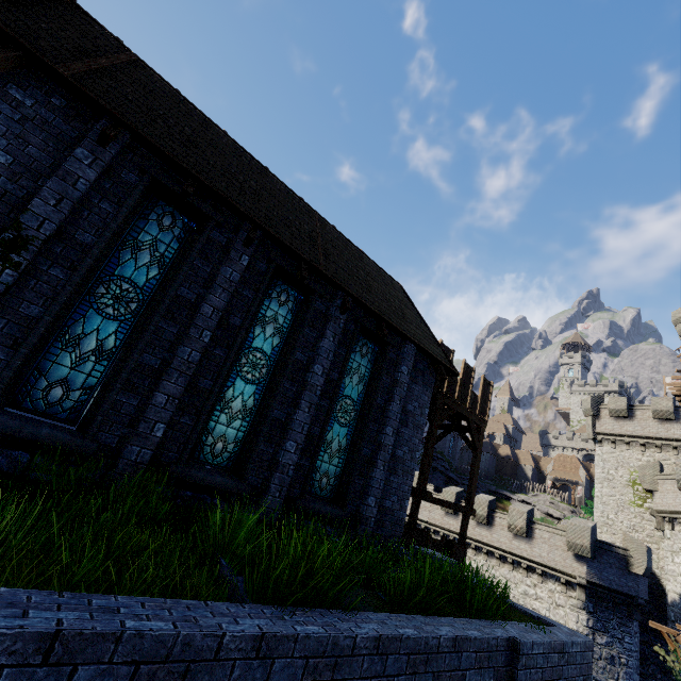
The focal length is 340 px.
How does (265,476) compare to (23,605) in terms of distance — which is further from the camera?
(265,476)

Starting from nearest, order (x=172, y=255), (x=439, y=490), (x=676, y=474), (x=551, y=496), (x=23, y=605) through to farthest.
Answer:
(x=23, y=605), (x=172, y=255), (x=676, y=474), (x=439, y=490), (x=551, y=496)

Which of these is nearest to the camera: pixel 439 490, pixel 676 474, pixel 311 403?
pixel 311 403

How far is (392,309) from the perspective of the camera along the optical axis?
11.3 meters

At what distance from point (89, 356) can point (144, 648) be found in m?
5.17

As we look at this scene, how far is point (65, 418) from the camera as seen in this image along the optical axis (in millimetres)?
5758

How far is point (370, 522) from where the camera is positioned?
29.9 feet

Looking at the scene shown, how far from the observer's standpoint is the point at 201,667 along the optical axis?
2.56 metres

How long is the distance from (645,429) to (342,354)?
110 ft

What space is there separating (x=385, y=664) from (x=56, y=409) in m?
6.08

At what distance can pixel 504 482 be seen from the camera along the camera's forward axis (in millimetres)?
68562

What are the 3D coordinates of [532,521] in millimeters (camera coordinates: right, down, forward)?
(14357, 13562, 25453)

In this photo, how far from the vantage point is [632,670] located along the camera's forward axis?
20609mm

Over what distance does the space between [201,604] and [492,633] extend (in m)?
4.53

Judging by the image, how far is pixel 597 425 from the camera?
31.7m

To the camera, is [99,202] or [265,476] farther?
[265,476]

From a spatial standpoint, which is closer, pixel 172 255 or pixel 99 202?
pixel 99 202

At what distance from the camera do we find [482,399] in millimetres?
17672

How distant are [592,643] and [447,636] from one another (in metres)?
5.14

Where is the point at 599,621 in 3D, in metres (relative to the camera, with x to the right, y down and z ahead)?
(16.31, 17.72, 21.44)

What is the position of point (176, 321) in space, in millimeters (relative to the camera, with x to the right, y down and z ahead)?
(-3284, -372, 6801)

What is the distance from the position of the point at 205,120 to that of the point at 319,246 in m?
4.54

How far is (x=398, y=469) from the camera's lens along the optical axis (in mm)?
10586
